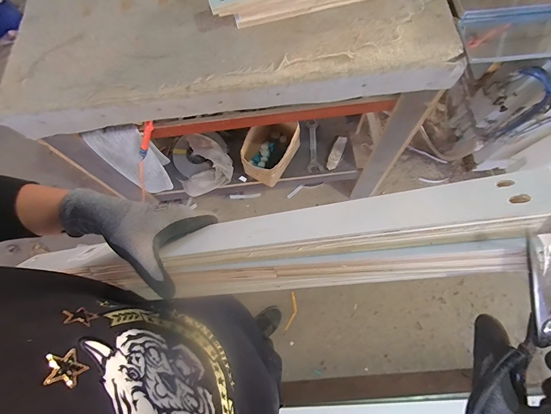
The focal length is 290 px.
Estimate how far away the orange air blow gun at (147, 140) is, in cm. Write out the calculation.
Edges: (149, 121), (143, 159)
Actual span ≈ 12.4 cm
Apparent span = √((149 − 143)² + (159 − 121)²) = 38 px
Distance from the camera = focal length × actual span / apparent span = 290 × 12.4 / 38 = 94.6 cm
